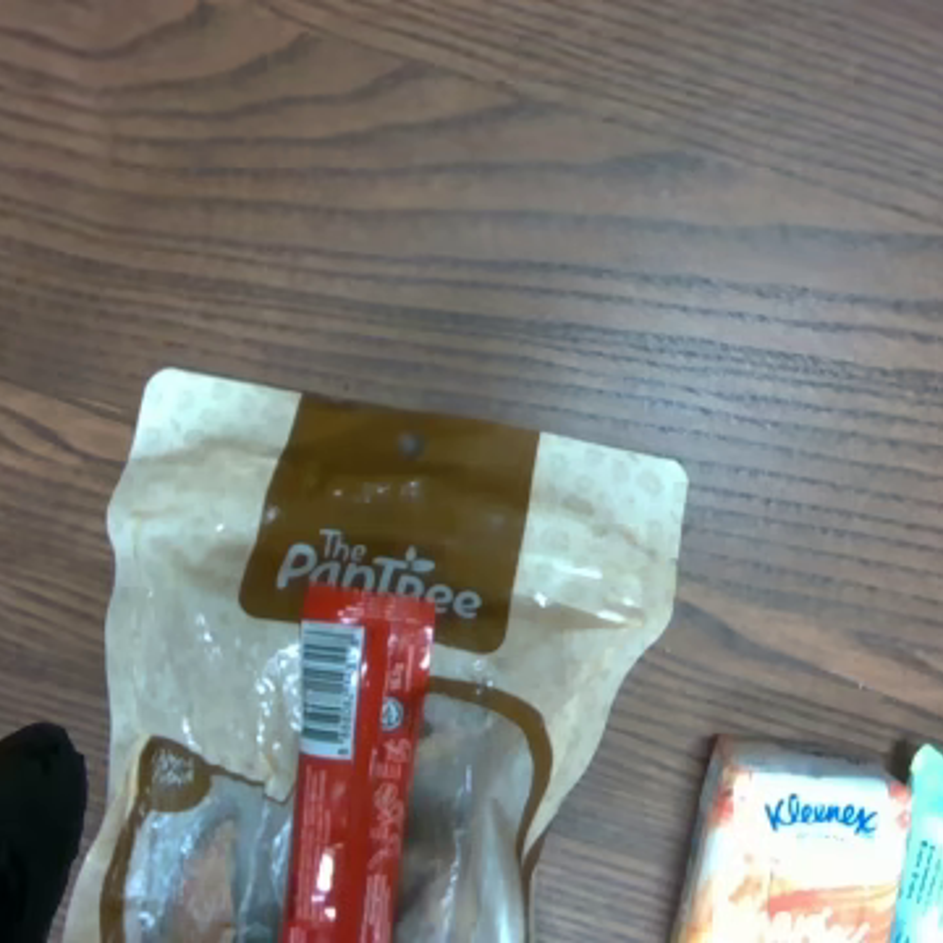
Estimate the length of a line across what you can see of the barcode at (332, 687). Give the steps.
Real span ≈ 3.3 cm
Edges: (332, 624), (332, 758)
Apparent span = 758 - 624 = 134 px
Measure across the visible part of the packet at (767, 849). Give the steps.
Real span ≈ 5.4 cm
Edges: (694, 836), (898, 872)
Apparent span = √((898 - 694)² + (872 - 836)²) = 207 px
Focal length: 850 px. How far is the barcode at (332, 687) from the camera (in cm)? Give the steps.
Depth = focal length × real span / apparent span = 850 × 3.3 / 134 = 20.9 cm
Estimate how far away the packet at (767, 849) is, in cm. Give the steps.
Depth = focal length × real span / apparent span = 850 × 5.4 / 207 = 22.2 cm
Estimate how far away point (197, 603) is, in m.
0.221
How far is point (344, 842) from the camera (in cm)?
20.9
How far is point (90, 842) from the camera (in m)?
0.237
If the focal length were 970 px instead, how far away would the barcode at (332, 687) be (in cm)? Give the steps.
Depth = focal length × real span / apparent span = 970 × 3.3 / 134 = 23.9 cm
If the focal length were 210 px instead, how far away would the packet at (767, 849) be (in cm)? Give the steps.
Depth = focal length × real span / apparent span = 210 × 5.4 / 207 = 5.5 cm
